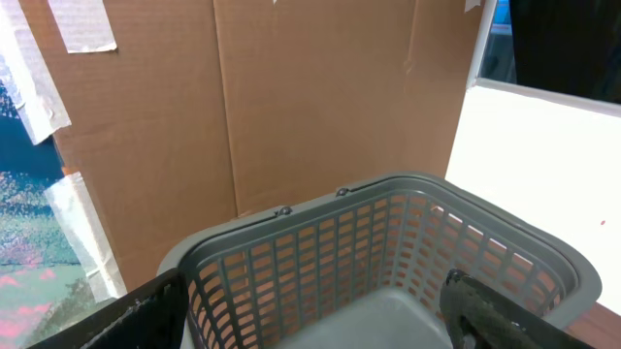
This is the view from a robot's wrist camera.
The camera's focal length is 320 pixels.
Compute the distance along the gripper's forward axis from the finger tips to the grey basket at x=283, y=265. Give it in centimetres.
26.8 centimetres
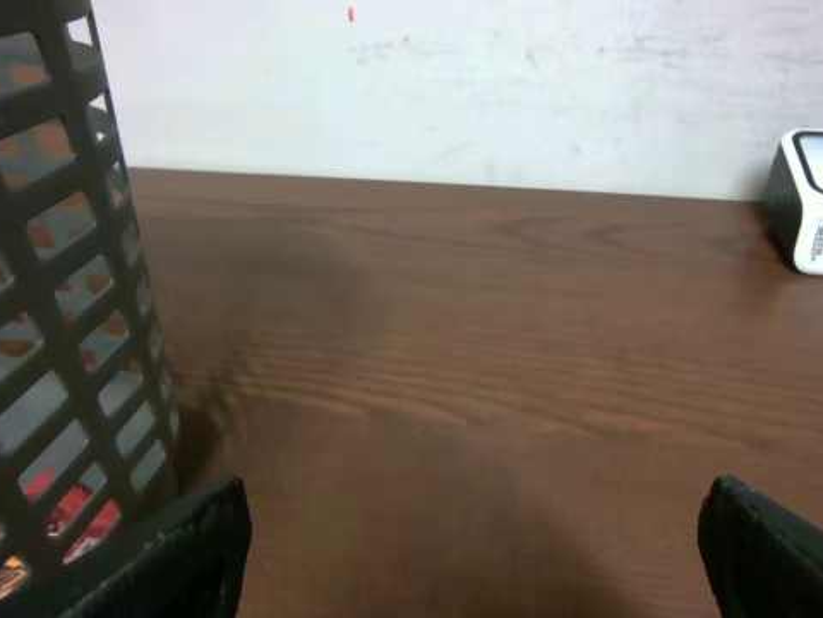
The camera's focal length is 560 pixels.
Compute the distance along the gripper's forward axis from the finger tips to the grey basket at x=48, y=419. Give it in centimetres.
7.6 centimetres
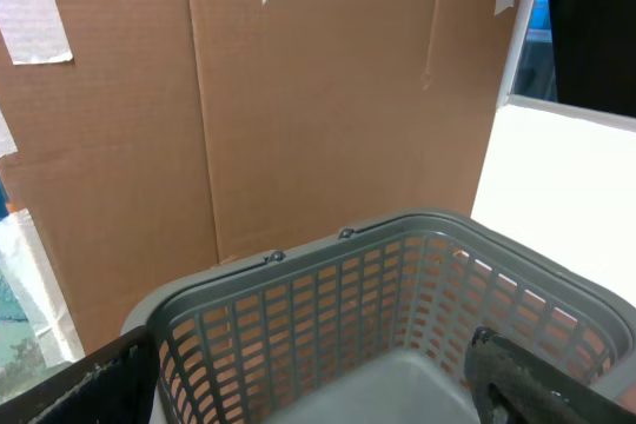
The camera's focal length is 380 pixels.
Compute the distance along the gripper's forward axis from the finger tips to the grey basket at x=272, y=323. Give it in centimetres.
27.3 centimetres
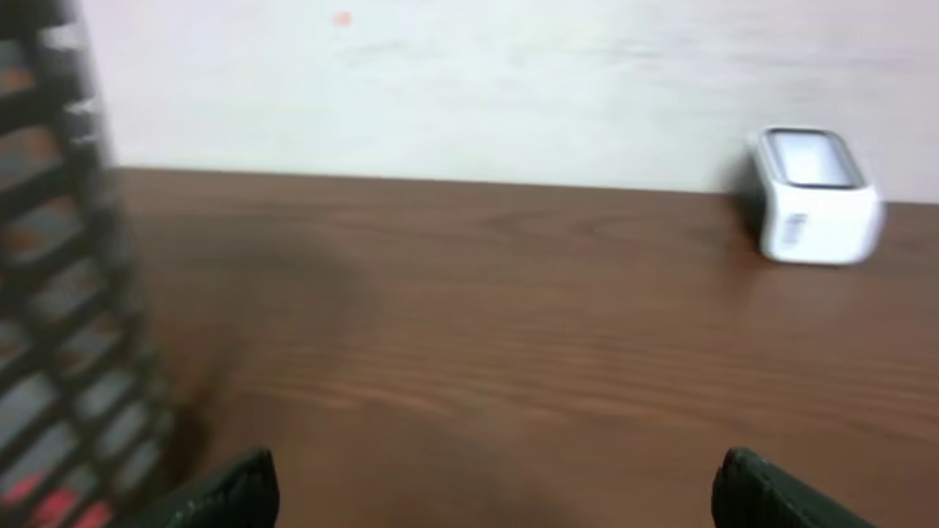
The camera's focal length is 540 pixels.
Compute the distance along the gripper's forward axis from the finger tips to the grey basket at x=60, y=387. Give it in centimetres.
8.1 centimetres
